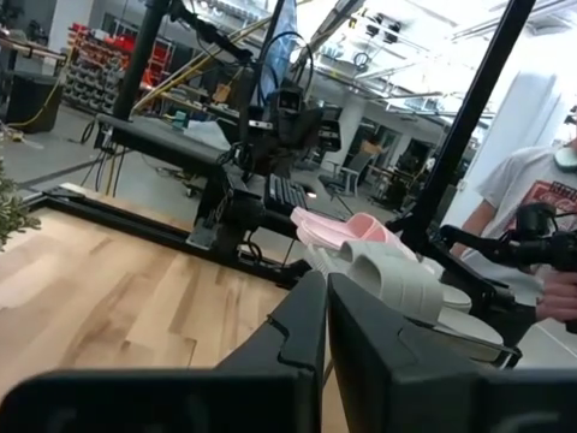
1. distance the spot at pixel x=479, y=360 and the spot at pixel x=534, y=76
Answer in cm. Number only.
384
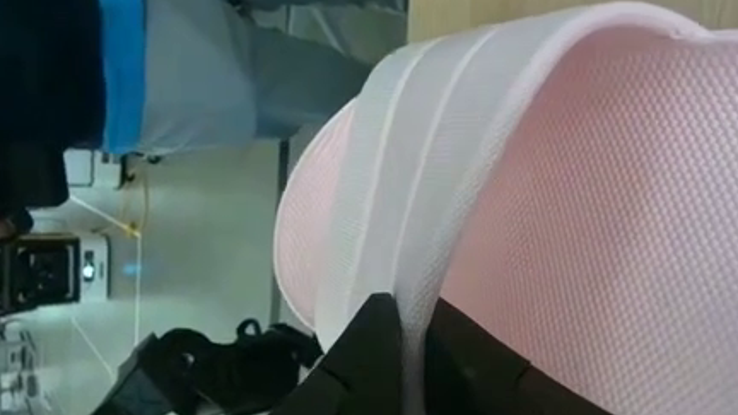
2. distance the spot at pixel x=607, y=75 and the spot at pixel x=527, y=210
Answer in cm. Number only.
4
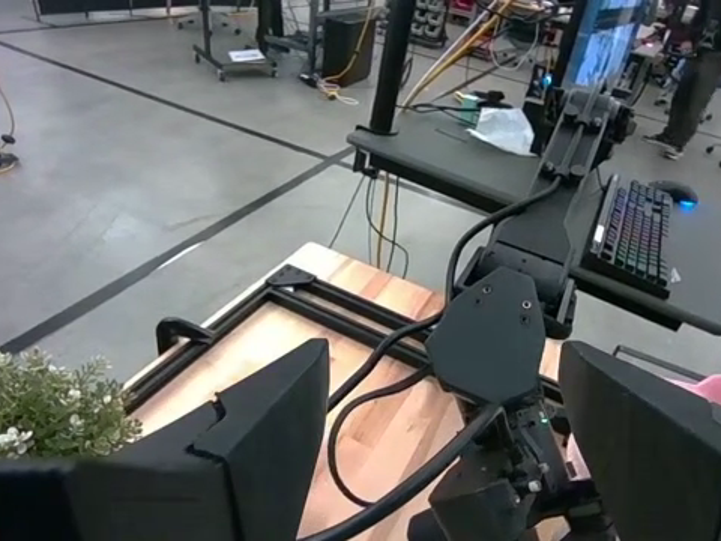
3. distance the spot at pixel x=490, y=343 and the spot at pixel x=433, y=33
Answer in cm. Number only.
512
